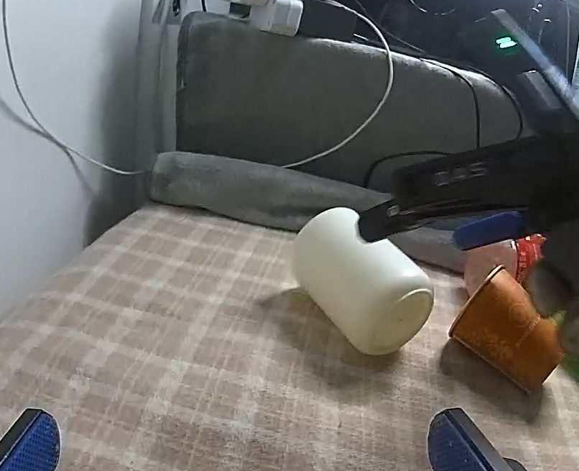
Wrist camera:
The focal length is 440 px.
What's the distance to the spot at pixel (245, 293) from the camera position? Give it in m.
The depth is 0.337 meters.
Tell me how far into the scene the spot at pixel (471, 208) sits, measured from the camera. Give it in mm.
It's about 186 millimeters away.
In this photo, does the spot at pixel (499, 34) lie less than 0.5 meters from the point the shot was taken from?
Yep.
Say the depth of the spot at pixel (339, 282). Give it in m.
The depth is 0.292 meters.
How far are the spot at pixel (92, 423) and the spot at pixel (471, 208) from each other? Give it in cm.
Straight line: 21.5 centimeters.
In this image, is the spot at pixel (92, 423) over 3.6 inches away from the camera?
Yep.
